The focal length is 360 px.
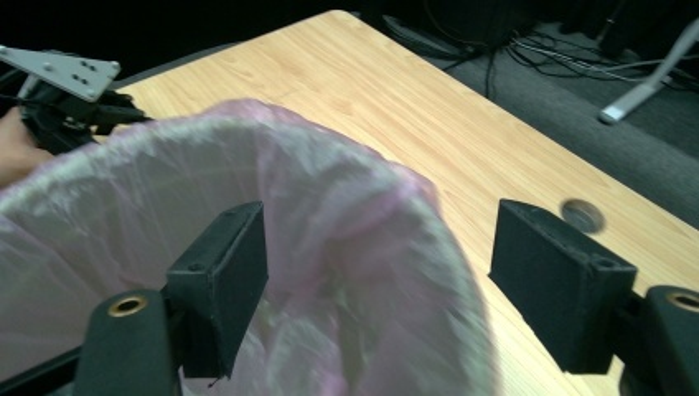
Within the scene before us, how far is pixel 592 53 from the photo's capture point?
180.9cm

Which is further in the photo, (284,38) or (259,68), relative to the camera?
(284,38)

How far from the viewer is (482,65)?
5.680 feet

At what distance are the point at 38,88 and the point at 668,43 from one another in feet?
7.566

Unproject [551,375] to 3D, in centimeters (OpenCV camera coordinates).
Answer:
(17.5, 15.3, 30.7)

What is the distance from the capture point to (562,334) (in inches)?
2.90

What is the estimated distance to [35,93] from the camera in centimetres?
33.3

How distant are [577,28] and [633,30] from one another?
0.279 metres

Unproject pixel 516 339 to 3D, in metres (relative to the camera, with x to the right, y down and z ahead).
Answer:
(0.153, 0.128, 0.324)

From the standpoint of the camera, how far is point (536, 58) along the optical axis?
1776mm

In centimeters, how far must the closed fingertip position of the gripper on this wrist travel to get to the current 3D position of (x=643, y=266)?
40.2

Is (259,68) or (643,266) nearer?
(643,266)

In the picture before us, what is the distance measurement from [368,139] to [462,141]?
0.125 metres

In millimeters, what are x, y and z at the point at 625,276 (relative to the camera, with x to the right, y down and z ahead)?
(50, 14, 65)

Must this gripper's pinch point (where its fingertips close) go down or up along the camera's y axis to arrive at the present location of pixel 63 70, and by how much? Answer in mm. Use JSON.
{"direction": "up", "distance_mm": 121}

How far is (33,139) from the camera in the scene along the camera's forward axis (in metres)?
0.352

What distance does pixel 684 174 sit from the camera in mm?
1338

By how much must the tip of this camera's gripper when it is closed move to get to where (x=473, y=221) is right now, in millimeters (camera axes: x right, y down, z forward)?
(130, 20, 287)

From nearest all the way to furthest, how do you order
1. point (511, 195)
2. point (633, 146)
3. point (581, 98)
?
point (511, 195) → point (633, 146) → point (581, 98)

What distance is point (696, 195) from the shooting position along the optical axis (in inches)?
50.32

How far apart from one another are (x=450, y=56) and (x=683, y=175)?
1.046 meters

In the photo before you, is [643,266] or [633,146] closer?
[643,266]

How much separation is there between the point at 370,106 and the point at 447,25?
1374 millimetres

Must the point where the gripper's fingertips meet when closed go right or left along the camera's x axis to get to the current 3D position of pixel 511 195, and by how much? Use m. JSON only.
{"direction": "right", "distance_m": 0.184}

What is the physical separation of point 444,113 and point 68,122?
446 millimetres

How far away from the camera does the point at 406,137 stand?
1.561 ft

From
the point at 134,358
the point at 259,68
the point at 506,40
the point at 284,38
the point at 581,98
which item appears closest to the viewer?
the point at 134,358
